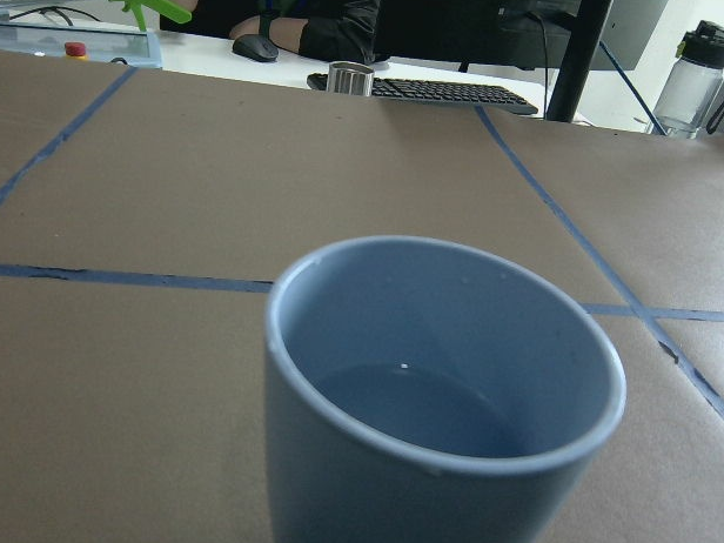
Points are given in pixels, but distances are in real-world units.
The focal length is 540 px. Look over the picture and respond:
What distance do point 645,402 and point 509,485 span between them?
214mm

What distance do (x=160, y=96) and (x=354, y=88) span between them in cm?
23.8

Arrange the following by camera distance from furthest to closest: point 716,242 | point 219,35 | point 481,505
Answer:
point 219,35
point 716,242
point 481,505

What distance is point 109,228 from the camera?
329mm

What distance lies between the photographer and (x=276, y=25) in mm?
1197

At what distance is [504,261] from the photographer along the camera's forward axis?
14.9 centimetres

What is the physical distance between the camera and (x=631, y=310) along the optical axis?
343mm

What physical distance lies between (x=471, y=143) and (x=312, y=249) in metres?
0.295

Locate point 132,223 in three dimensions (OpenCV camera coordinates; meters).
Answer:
(-0.142, -0.029, 0.337)

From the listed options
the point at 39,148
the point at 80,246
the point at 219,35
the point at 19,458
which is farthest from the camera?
the point at 219,35

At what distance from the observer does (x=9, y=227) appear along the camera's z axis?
12.37 inches

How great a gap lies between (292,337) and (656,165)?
60.9 cm

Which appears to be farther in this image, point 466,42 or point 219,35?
point 219,35

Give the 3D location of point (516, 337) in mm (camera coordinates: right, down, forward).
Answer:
(43, 18, 150)

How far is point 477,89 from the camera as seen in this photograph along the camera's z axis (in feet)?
3.756

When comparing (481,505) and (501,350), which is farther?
(501,350)

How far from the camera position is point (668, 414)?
0.267 m

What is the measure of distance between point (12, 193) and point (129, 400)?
0.203m

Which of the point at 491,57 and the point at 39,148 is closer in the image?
the point at 39,148

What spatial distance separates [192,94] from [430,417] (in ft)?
1.622

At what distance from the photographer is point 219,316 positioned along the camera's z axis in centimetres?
27.5

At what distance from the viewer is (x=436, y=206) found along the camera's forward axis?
1.402 feet

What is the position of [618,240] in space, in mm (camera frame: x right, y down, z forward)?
(203, -25, 428)
